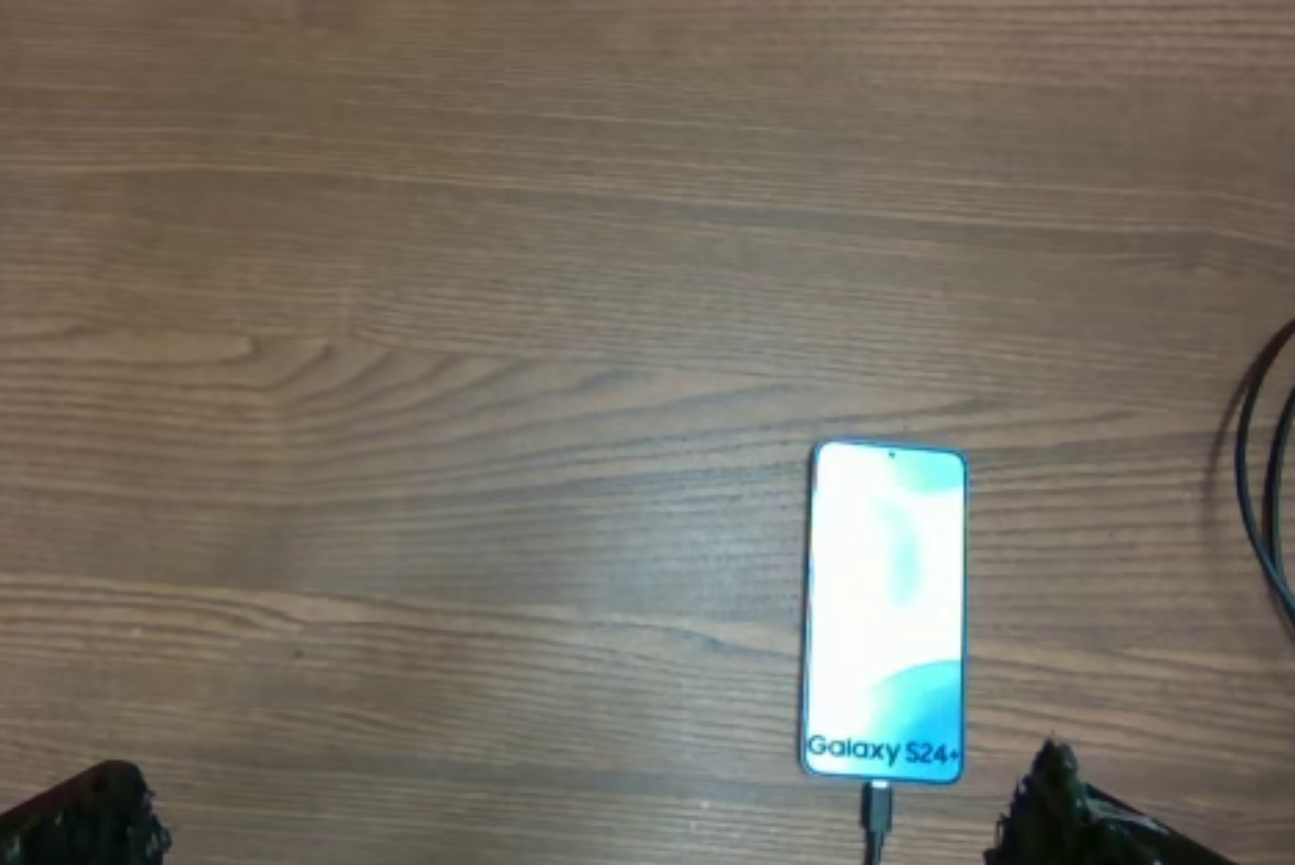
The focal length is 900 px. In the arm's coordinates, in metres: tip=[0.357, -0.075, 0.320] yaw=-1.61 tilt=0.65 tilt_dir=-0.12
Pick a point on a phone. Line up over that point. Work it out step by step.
Phone: pixel (884, 625)
Where the gripper would land: (545, 704)
Gap right in the picture ≈ 0.159 m
Gap up in the picture ≈ 0.038 m
Picture right, in the arm's axes = (cos(yaw), sin(yaw)) = (cos(-1.61), sin(-1.61)) = (-0.039, -0.999)
Picture up, in the arm's axes = (-sin(yaw), cos(yaw)) = (0.999, -0.039)
Move = gap right × picture right + gap up × picture up = 0.159 × (-0.039, -0.999) + 0.038 × (0.999, -0.039) = (0.032, -0.160) m
New position = tip + move = (0.357, -0.075) + (0.032, -0.160) = (0.389, -0.235) m
Distance to move = √(0.032² + (-0.160)²) = 0.163 m
Lined up already (within 0.02 m)? 0.163 ≥ 0.02, so no
